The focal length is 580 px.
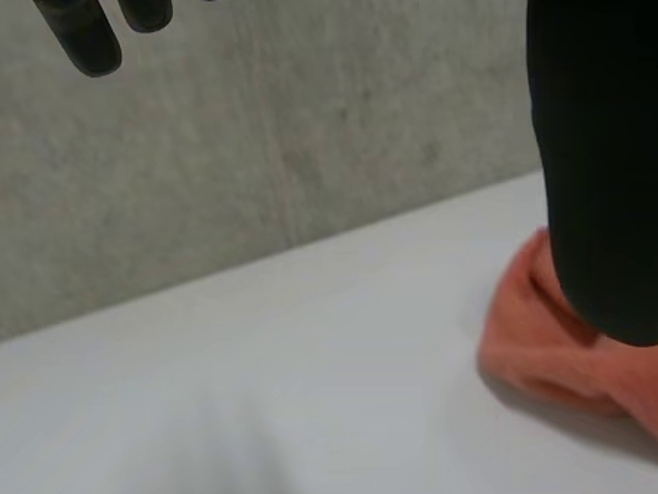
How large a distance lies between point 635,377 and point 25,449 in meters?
0.429

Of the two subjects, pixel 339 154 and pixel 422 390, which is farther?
pixel 339 154

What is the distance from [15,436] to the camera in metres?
0.469

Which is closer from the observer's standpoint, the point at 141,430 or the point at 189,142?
the point at 141,430

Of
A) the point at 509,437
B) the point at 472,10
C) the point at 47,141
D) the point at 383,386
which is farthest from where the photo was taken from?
the point at 472,10

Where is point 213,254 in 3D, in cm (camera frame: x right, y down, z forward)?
(-14.3, 0.8, 71.4)

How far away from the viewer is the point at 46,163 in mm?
624

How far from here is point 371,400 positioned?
417 mm

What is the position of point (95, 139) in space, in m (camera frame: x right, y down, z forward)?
(-0.260, -0.120, 0.634)

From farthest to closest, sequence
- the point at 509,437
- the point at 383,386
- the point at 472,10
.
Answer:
the point at 472,10 → the point at 383,386 → the point at 509,437

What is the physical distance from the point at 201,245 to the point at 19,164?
0.719 feet

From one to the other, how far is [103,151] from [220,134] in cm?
13.3

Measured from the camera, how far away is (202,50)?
645mm

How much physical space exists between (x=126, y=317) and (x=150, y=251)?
0.274 feet

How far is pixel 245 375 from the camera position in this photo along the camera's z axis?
1.582ft

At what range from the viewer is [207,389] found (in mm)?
474

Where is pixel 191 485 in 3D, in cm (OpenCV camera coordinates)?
(-8.7, 15.1, 37.2)

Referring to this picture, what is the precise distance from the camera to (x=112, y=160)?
0.645m

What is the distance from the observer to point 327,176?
73.7cm

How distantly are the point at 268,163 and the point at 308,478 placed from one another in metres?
0.430

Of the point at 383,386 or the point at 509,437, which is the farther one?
the point at 383,386

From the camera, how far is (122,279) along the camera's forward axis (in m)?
0.685

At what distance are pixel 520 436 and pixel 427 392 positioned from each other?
77 mm
